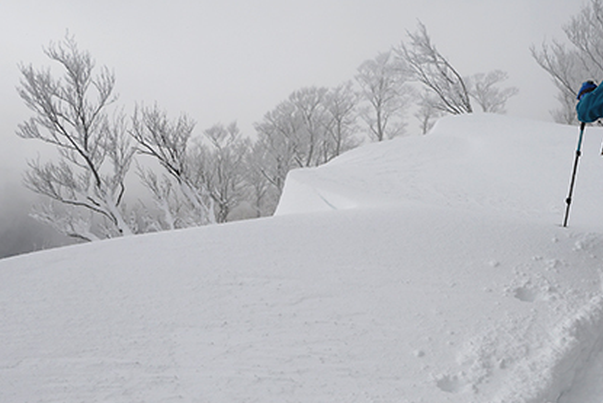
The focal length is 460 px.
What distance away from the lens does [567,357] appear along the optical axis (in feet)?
7.15

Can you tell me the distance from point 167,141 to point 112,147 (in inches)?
70.0

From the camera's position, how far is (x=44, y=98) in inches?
574

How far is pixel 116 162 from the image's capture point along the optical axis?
1567 centimetres

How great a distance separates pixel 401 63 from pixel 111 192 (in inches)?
428

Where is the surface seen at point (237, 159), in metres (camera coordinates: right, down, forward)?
(-2.65, -1.68, 21.96)

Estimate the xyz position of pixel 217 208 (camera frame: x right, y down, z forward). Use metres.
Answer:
(-3.35, 0.48, 20.32)

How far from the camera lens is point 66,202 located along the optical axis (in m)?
15.0

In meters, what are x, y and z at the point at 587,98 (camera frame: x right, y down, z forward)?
(1.85, -0.66, 2.85)

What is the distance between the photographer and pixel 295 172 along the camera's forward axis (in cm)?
892

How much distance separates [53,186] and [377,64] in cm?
1597

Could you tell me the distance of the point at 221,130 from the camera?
22.1 metres

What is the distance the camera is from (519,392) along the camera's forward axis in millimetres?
1974

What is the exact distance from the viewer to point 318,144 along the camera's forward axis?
76.1 ft

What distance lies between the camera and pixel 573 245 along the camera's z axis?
323 centimetres
